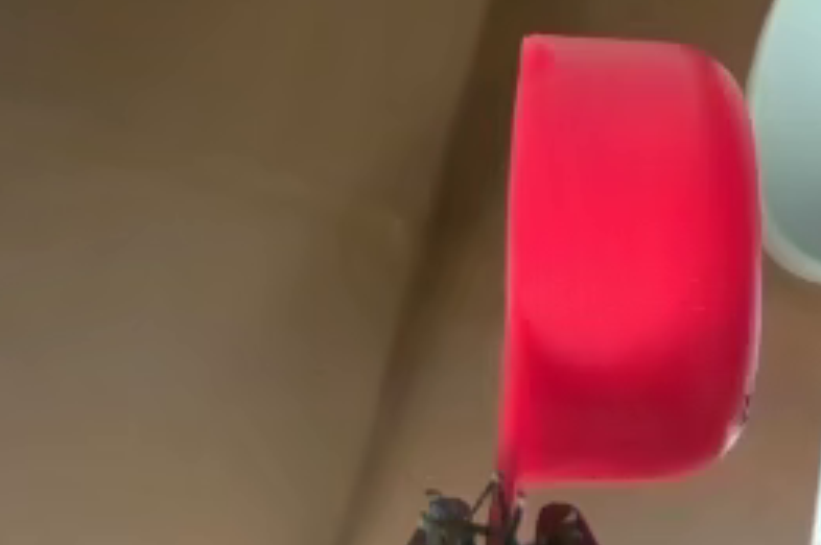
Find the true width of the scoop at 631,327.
0.9 inches.
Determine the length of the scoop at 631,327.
1.8 inches.
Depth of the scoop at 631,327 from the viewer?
3.6 inches.
